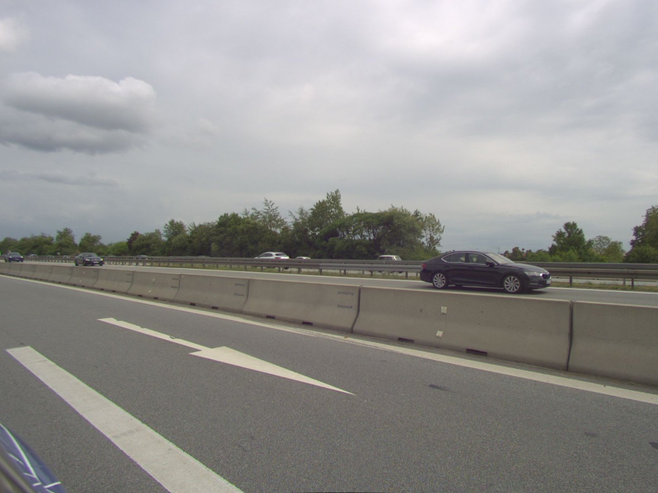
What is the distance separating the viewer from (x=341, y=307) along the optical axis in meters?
7.74

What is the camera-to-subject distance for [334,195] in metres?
67.8

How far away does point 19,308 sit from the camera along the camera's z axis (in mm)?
11448

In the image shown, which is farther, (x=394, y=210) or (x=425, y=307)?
(x=394, y=210)

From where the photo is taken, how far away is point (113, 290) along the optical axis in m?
15.5

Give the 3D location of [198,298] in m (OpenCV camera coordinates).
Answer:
(-3.57, 1.39, 11.36)

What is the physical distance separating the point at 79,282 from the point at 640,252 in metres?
61.0

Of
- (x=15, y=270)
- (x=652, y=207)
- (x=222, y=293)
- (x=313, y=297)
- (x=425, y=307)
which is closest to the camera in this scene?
(x=425, y=307)

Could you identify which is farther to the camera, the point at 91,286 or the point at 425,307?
the point at 91,286

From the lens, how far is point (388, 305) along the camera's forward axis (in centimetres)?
702

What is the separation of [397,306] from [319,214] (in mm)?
61079

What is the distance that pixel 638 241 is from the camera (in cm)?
5873

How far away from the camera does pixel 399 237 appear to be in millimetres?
54787

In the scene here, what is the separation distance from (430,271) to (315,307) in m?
8.40

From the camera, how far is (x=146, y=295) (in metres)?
13.6

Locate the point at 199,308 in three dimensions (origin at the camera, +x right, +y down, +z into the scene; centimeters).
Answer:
(-341, 158, 1098)

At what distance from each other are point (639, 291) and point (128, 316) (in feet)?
52.4

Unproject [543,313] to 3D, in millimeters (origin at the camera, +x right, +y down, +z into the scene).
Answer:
(2794, 848, 5239)

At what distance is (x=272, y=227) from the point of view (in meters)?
79.8

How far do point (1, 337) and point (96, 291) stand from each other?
9535 mm

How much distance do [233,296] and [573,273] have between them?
1292 cm

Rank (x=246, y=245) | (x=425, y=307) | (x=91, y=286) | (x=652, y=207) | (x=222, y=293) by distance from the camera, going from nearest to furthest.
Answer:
(x=425, y=307), (x=222, y=293), (x=91, y=286), (x=652, y=207), (x=246, y=245)

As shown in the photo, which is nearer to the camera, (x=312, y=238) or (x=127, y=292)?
(x=127, y=292)
